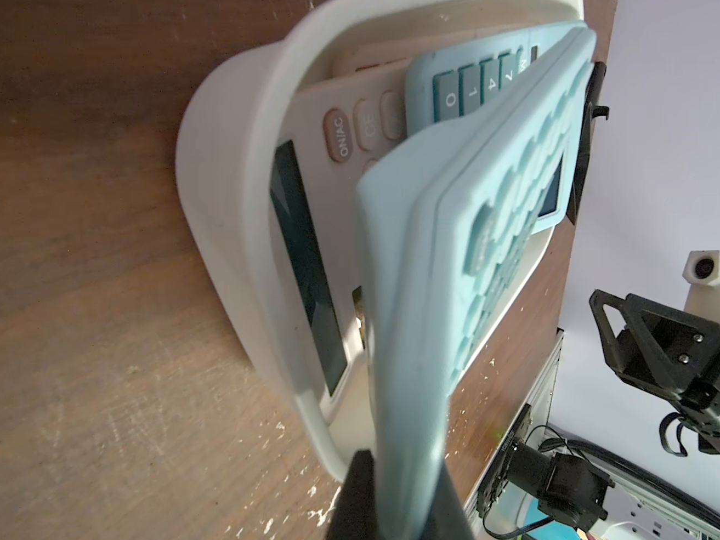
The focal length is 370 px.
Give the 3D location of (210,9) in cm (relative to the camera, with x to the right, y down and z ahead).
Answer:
(-4.8, -8.0, 12.3)

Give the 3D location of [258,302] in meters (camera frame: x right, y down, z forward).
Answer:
(-0.023, 0.007, 0.087)

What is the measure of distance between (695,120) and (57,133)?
0.730 metres

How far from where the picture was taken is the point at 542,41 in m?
0.180

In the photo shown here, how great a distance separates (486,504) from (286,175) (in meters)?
0.630

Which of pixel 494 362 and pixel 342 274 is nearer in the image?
pixel 342 274

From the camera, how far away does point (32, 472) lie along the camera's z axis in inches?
4.84

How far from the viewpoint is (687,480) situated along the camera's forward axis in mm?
734

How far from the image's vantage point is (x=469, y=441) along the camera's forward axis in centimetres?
46.2

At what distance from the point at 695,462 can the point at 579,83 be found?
37.87 inches

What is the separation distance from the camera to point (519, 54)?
0.549 ft

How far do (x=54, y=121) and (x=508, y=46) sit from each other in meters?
0.169

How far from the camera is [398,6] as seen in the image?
91 millimetres

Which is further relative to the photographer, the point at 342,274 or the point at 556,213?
the point at 556,213

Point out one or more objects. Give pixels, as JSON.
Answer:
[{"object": "teal calculator", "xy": [426, 287]}]

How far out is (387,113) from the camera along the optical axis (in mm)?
144

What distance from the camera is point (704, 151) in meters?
0.514

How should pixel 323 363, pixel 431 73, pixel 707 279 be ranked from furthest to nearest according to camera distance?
pixel 707 279 → pixel 323 363 → pixel 431 73
